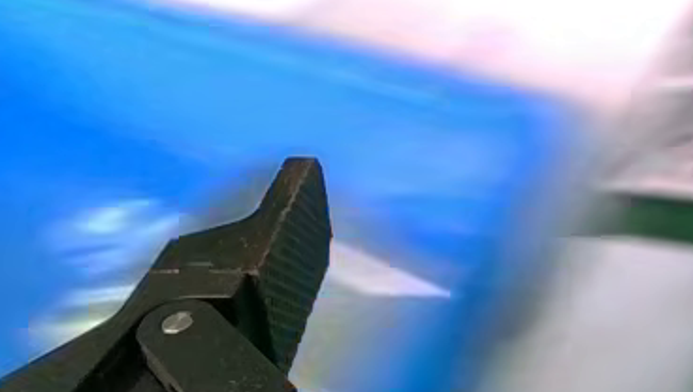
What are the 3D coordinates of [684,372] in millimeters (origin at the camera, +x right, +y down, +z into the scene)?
(278, 148, 649)

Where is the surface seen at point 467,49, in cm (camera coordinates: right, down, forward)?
(7.1, -8.5, 47.0)

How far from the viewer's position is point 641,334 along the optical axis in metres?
0.713

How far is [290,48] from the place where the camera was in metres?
0.374

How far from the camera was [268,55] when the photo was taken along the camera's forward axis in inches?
15.20

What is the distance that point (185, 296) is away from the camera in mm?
121

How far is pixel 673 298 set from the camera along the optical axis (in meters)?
0.729

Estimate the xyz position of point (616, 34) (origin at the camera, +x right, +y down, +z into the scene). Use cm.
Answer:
(15.0, -9.0, 43.6)

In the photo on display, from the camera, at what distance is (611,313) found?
0.748 meters

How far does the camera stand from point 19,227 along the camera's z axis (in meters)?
0.476

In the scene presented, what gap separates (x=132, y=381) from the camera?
0.114 metres

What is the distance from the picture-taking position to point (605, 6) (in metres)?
0.463
